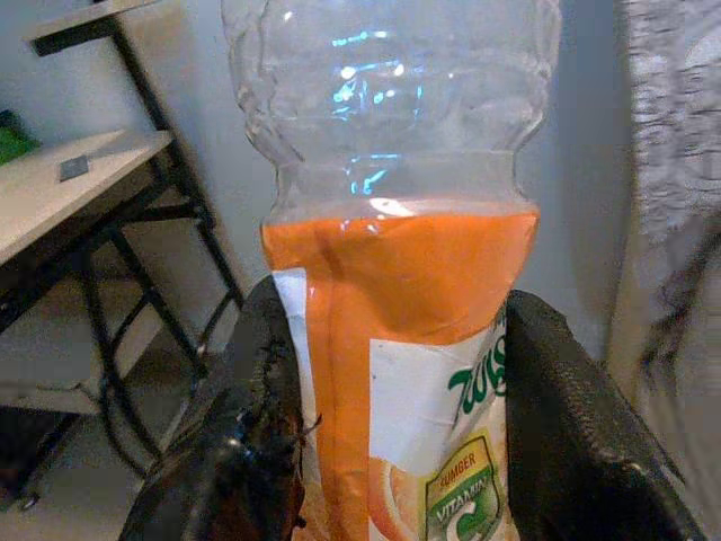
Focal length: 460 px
Input: Find the depth of the spot at pixel (705, 143).
Output: ~0.397 m
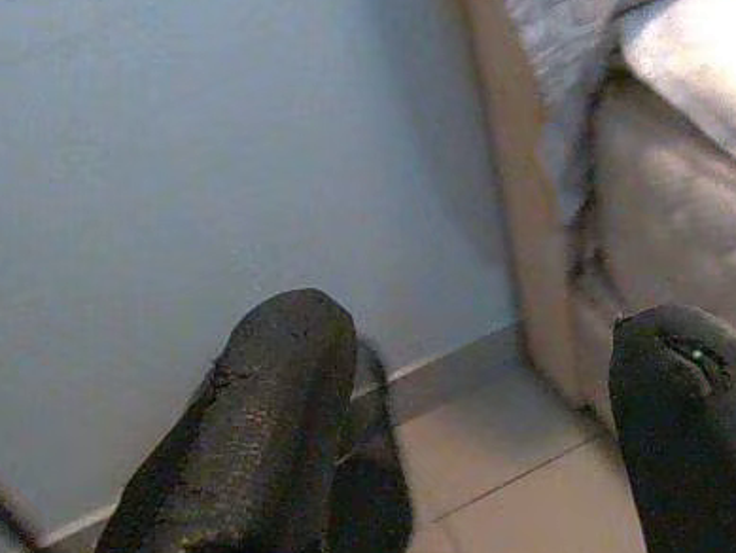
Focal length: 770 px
Input: Find the depth of the spot at pixel (377, 61).
Output: ~0.829 m
